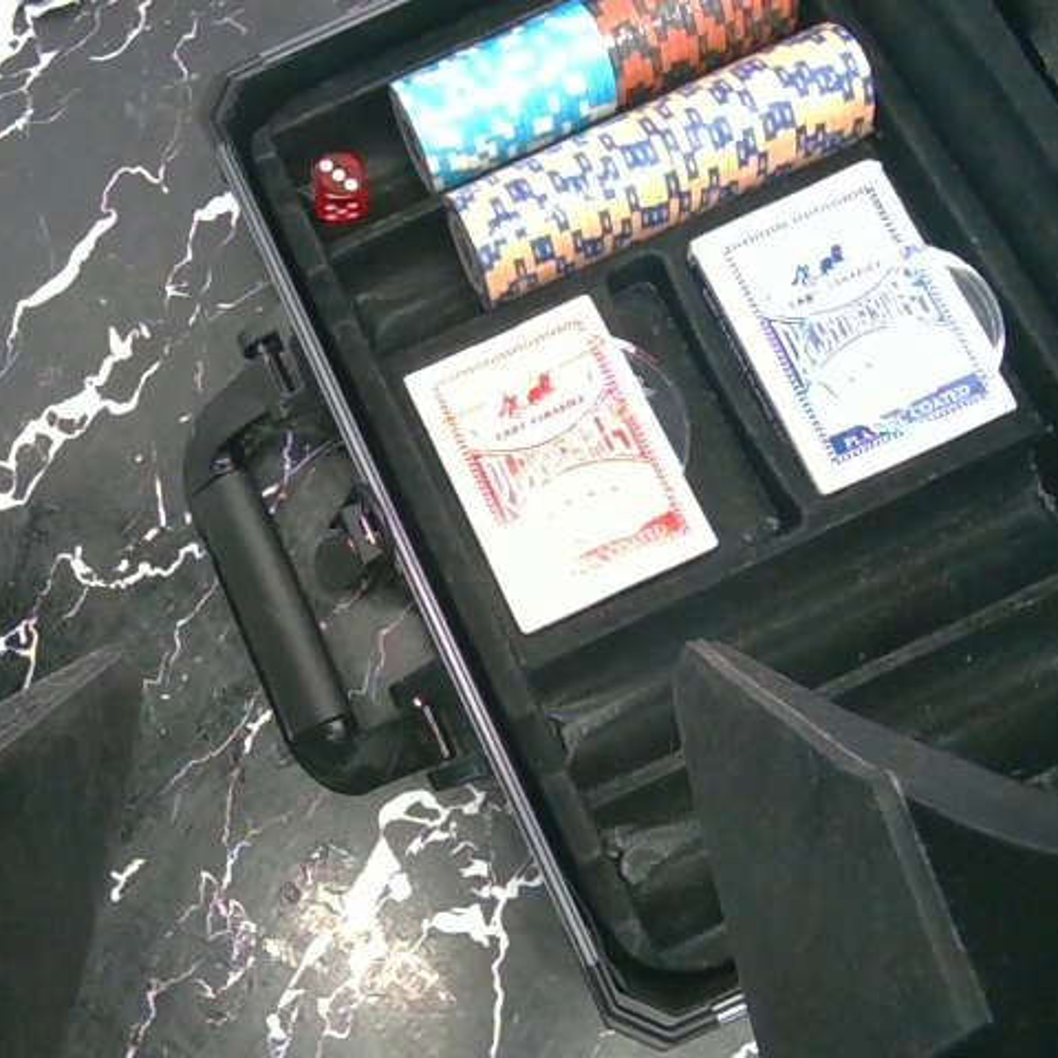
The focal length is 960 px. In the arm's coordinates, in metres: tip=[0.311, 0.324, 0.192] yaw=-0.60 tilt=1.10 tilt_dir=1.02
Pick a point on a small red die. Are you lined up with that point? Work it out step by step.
Small red die: pixel (340, 177)
Where the gripper would land if lowered vertically: (457, 701)
Gap right in the picture: about -0.037 m
Gap up in the picture: about 0.177 m
Picture right, in the arm's axes = (cos(yaw), sin(yaw)) = (cos(-0.60), sin(-0.60)) = (0.825, -0.565)
Picture up, in the arm's axes = (-sin(yaw), cos(yaw)) = (0.565, 0.825)
Move = gap right * picture right + gap up * picture up = -0.037 * (0.825, -0.565) + 0.177 * (0.565, 0.825) = (0.069, 0.167) m
Goal = tip + move = (0.311, 0.324) + (0.069, 0.167) = (0.380, 0.491) m
Length of the move = sqrt(0.069^2 + 0.167^2) = 0.181 m
Lined up (within 0.02 m)? 0.181 >= 0.02, so no
